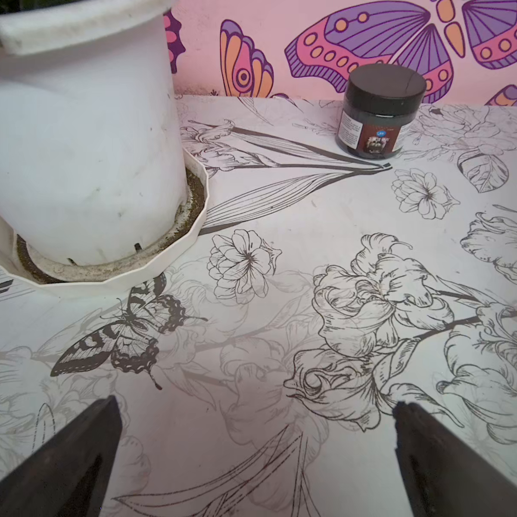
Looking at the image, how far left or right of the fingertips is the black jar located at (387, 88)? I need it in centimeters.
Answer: Maybe 11.5 centimeters right.
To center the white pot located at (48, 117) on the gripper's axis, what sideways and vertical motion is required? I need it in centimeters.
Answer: Shift 9.6 centimeters left and 8.0 centimeters up.
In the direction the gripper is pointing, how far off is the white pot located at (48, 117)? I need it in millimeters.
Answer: It's 82 millimeters.
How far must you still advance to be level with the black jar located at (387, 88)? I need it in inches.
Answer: Roughly 9.1 inches.
